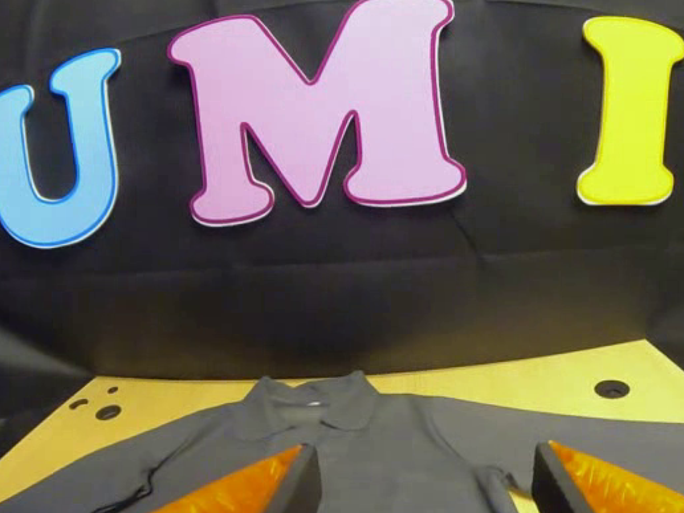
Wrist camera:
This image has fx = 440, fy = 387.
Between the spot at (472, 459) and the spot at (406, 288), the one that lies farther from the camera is the spot at (406, 288).
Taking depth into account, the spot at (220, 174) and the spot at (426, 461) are 18.0 inches apart.
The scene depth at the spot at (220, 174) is 20.4 inches.
